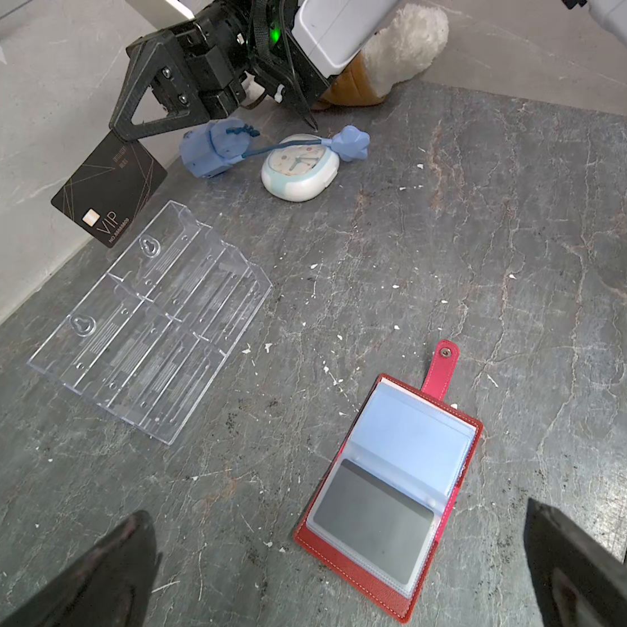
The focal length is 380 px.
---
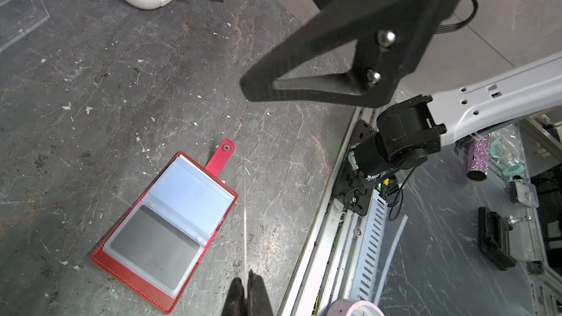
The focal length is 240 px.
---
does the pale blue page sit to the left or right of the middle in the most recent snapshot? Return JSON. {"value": "left"}
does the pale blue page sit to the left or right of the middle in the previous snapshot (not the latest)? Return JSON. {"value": "right"}
